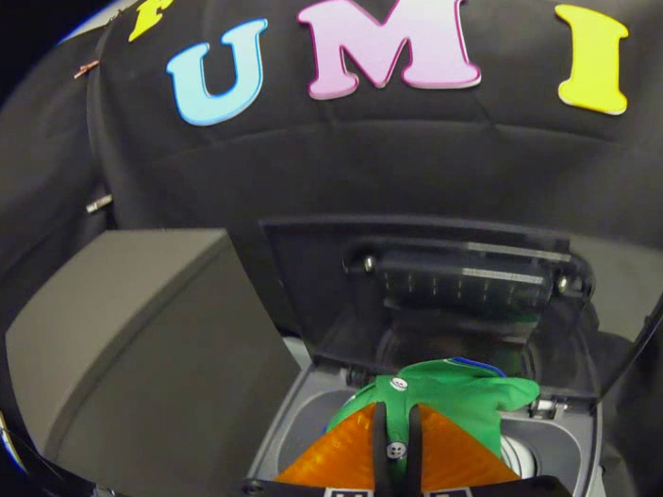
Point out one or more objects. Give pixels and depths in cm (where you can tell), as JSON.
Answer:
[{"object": "green garment", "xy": [464, 397]}, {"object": "washing machine", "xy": [293, 419], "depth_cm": 33.5}, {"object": "grey box-like block", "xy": [139, 358]}]

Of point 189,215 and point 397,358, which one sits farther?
point 189,215

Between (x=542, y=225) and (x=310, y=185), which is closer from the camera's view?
(x=542, y=225)

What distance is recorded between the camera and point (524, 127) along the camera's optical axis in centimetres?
48.0

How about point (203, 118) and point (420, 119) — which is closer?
point (420, 119)

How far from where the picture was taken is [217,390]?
0.287 meters

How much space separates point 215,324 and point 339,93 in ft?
1.861

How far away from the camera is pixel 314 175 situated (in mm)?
733

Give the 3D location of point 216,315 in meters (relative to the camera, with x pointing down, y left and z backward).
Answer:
(0.075, 0.123, -0.302)

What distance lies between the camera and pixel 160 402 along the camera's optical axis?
0.728 ft

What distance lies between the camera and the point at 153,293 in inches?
9.35

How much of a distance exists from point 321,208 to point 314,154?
16.3 centimetres

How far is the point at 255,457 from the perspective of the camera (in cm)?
30.9

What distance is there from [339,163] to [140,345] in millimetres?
594

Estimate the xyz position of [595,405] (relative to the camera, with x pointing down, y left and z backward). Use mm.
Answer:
(200, -290, -207)

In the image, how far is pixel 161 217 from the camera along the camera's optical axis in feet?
3.418

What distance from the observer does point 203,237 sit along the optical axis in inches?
12.34

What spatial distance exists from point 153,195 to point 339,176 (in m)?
0.729
